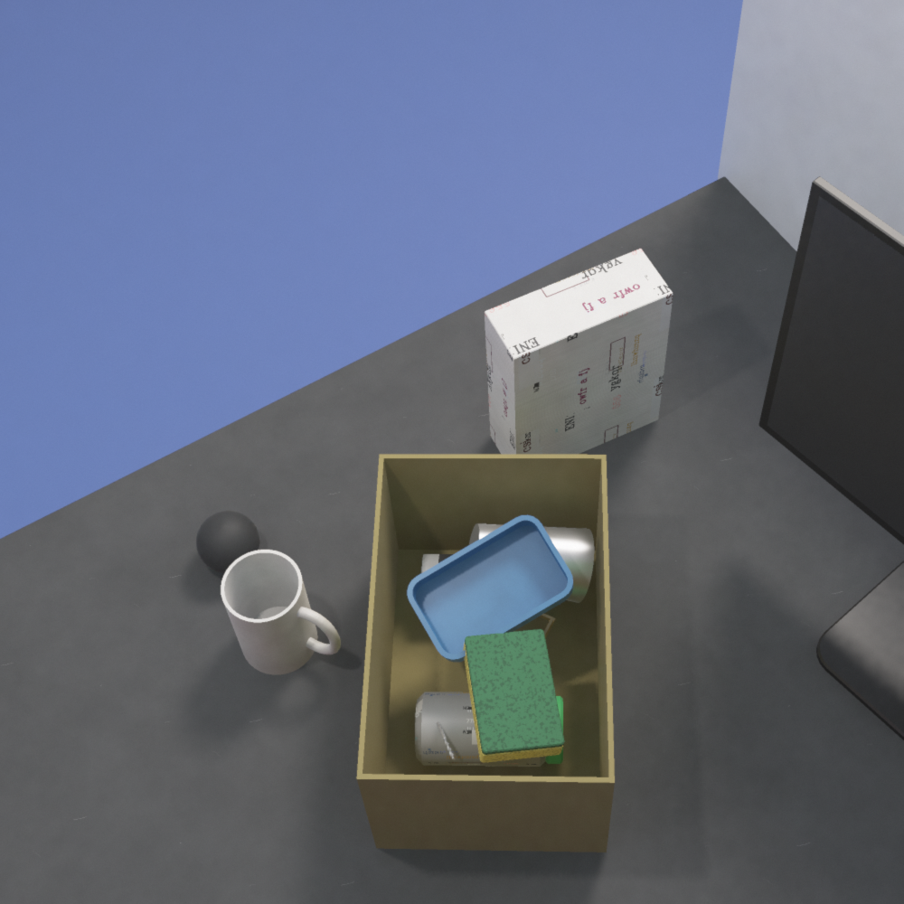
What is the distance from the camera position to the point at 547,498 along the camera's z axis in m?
1.39

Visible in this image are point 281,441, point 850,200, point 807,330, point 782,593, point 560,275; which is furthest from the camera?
point 560,275

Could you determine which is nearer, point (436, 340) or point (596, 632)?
point (596, 632)

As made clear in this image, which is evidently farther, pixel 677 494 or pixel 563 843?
pixel 677 494

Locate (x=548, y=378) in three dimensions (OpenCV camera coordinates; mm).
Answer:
(89, -68, 1394)

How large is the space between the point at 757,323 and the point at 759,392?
0.296ft

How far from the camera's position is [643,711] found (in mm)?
1379

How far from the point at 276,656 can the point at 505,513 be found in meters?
0.25

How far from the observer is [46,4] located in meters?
3.09

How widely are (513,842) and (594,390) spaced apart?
0.43 metres

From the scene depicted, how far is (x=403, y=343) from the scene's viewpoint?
5.307ft

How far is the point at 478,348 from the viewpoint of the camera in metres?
1.61

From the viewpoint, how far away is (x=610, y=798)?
47.18 inches

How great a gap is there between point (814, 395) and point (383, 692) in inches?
17.91

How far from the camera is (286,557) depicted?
135.7 cm

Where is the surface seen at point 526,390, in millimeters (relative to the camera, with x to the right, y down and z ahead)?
(69, -56, 1395)

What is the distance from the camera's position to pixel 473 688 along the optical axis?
1258 millimetres
